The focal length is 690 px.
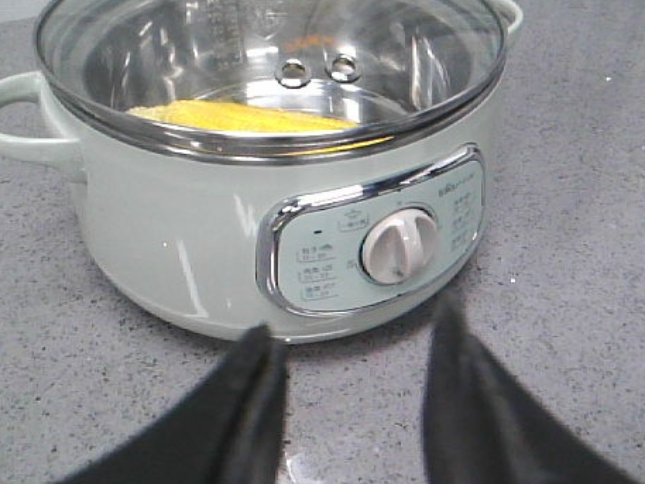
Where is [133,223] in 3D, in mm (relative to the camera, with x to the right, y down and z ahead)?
(-87, -9, 326)

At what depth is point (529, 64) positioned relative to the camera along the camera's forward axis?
614 millimetres

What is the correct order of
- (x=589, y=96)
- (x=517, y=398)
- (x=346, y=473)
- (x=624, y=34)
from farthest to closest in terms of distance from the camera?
(x=624, y=34) > (x=589, y=96) > (x=346, y=473) > (x=517, y=398)

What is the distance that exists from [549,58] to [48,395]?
49.6 cm

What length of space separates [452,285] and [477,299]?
0.02 m

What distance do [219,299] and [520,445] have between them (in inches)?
10.32

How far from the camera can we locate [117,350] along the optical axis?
380 millimetres

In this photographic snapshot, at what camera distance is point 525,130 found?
0.53 metres

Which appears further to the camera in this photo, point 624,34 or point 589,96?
point 624,34

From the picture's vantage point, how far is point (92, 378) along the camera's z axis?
368mm

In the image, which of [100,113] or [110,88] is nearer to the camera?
[100,113]

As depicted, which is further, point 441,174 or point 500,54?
point 500,54

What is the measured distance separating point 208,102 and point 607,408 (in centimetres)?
26.8

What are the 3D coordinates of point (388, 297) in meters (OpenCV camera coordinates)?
(0.032, 0.026, 0.328)

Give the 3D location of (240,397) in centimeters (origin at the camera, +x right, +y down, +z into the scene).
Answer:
(-1.1, 2.1, 9.7)

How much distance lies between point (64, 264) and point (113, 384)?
0.335 ft

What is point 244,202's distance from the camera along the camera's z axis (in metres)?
0.29

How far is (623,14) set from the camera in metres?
0.69

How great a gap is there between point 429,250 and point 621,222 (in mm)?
196

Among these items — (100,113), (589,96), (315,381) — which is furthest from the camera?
(589,96)

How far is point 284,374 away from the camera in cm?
12.0

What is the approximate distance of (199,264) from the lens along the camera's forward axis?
0.32 m

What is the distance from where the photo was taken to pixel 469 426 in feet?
0.32
